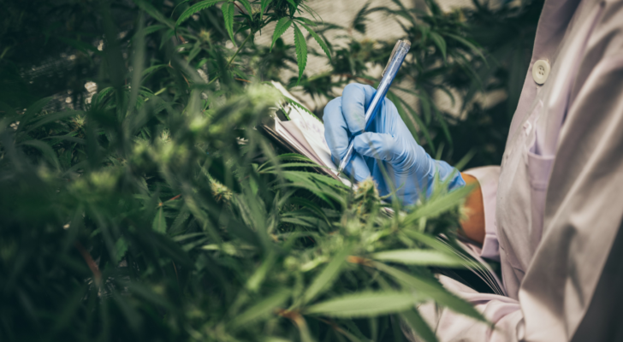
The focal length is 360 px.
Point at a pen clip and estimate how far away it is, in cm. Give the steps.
Pixel: (391, 57)
Edge pixels: (382, 76), (400, 40)
Size in the image = sqrt((400 - 382)**2 + (76 - 40)**2) = 40 px
Physical size ~ 3.6 cm
Distance from the camera = focal length * physical size / size in the image = 360 * 3.6 / 40 = 32.4 cm
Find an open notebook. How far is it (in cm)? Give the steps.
Pixel: (319, 152)
Edge pixels: (273, 84), (504, 294)
Size in the image = sqrt((504 - 273)**2 + (294 - 84)**2) = 312 px
Physical size ~ 25.1 cm
Distance from the camera = focal length * physical size / size in the image = 360 * 25.1 / 312 = 29.0 cm
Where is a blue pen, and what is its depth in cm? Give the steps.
Pixel: (380, 93)
Edge pixels: (339, 173), (406, 40)
Size in the image = sqrt((406 - 339)**2 + (173 - 40)**2) = 149 px
Physical size ~ 13.4 cm
Distance from the camera = focal length * physical size / size in the image = 360 * 13.4 / 149 = 32.4 cm
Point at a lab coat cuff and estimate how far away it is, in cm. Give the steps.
Pixel: (489, 208)
Edge pixels: (485, 167), (492, 259)
Size in the image = sqrt((492 - 485)**2 + (259 - 167)**2) = 92 px
Physical size ~ 9.7 cm
Distance from the camera = focal length * physical size / size in the image = 360 * 9.7 / 92 = 38.0 cm
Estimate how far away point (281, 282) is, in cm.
16.4
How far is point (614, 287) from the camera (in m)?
0.237
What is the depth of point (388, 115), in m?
0.372
